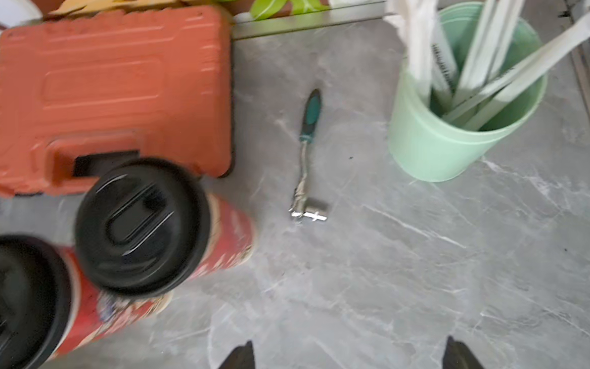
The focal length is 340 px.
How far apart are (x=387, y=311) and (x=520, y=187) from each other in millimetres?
201

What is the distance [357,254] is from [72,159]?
33.7 cm

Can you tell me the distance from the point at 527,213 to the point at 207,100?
14.72 inches

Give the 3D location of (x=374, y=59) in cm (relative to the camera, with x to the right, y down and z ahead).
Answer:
(10.4, -14.8, 41.9)

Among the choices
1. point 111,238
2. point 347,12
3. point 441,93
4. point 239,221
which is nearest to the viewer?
point 111,238

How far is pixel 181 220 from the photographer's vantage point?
22.4cm

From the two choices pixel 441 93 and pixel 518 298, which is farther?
pixel 518 298

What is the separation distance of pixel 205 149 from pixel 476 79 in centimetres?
27.3

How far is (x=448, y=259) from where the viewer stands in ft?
1.182

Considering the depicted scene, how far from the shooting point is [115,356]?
0.406 m

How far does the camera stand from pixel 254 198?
0.412m

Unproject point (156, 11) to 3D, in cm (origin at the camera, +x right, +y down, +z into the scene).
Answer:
(-15.7, -18.9, 41.6)

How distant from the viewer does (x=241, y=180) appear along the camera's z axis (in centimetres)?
41.9

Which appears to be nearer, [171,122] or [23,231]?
[171,122]

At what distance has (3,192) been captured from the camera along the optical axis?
1.377 feet

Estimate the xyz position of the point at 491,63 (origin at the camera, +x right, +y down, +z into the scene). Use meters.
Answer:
(0.165, -0.094, 0.262)

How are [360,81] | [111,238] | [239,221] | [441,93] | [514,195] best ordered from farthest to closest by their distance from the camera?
[360,81] > [514,195] > [239,221] > [441,93] > [111,238]

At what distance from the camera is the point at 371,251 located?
37.7cm

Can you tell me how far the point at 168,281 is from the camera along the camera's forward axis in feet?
0.764

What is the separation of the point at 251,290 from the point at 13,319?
206mm

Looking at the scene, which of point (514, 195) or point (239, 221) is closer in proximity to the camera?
point (239, 221)

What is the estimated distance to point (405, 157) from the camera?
353 mm

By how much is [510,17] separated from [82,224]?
0.327 meters
